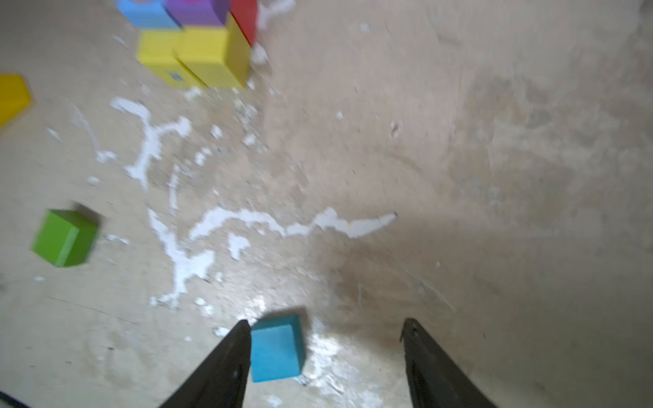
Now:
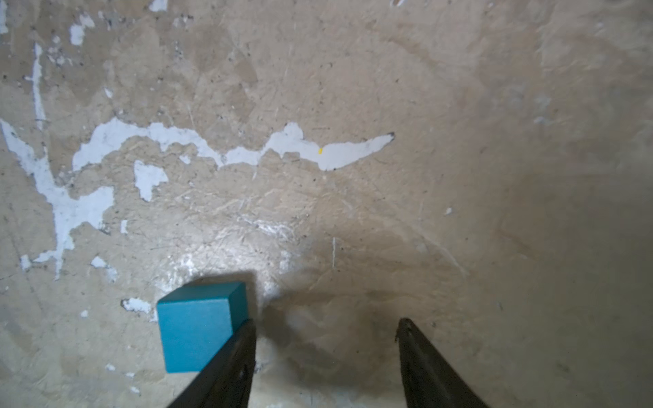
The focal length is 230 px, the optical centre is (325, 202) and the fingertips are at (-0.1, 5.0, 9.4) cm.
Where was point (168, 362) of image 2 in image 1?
[254, 374]
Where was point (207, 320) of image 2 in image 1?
[278, 341]
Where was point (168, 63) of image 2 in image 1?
[253, 173]
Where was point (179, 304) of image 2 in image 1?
[258, 330]
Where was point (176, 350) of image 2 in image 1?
[258, 365]
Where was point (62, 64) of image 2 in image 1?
[190, 176]
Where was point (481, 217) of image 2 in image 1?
[461, 268]
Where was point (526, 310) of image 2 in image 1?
[503, 338]
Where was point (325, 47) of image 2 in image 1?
[349, 161]
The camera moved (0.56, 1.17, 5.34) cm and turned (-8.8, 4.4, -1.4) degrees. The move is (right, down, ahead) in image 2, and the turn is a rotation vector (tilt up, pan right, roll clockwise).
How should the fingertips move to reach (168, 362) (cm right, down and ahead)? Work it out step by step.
Same point in image 1: (254, 374)
Lens distortion: small
Without the rotation = (254, 374) rotated by (8.8, -4.4, 1.4) degrees = (238, 326)
Disparity in x = 238 - 168 = 70 px
Pixels from centre = 238 - 325 = -87 px
Depth = (focal length * move right - pixels from centre * move ahead) / disparity = (230 * 0.56 - (-87) * 5.34) / 70 = (128.8 - (-464.58)) / 70 = 593.38 / 70 = 8.5 cm
Right of the camera ~ -5.8 cm
Down from the camera ~ 5.6 cm
From the fingertips = (right, down, depth) - fingertips = (-5.8, 5.6, 8.5) - (-0.1, 5.0, 9.4) = (-5.7, 0.6, -0.9) cm
Between the fingers? no
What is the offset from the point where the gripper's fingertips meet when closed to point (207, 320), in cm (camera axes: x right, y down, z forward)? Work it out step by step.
Same point in image 1: (278, 341)
Lens distortion: small
Without the rotation = (278, 341) rotated by (8.8, -4.4, 1.4) degrees = (261, 297)
Disparity in x = 261 - 207 = 54 px
Pixels from centre = 261 - 325 = -64 px
Depth = (focal length * move right - pixels from centre * move ahead) / disparity = (230 * 0.56 - (-64) * 5.34) / 54 = (128.8 - (-341.76)) / 54 = 470.56 / 54 = 8.7 cm
Right of the camera ~ -4.5 cm
Down from the camera ~ 4.2 cm
From the fingertips = (right, down, depth) - fingertips = (-4.5, 4.2, 8.7) - (-0.1, 5.0, 9.4) = (-4.4, -0.8, -0.7) cm
Between the fingers? maybe
